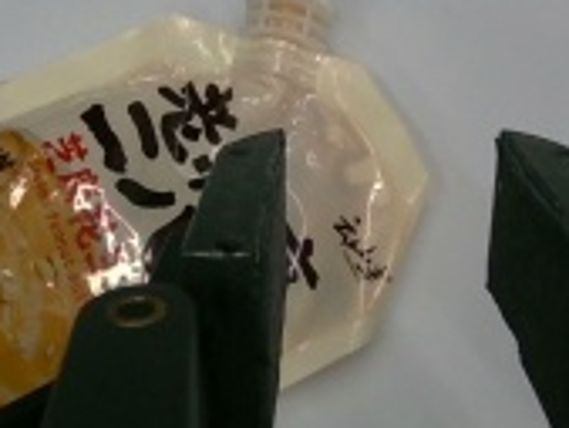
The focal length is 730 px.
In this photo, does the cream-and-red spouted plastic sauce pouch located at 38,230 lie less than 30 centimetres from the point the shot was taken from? yes
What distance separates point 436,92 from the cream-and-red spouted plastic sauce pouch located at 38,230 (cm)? roughly 10.0 centimetres
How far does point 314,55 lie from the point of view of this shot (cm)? roughly 17.6 centimetres
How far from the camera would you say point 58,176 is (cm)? roughly 16.0 centimetres
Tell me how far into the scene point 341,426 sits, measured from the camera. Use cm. roughly 15.7 centimetres
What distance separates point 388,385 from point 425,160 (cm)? roughly 5.4 centimetres
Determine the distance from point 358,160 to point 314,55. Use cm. roughly 2.9 centimetres
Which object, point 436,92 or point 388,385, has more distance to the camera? point 436,92
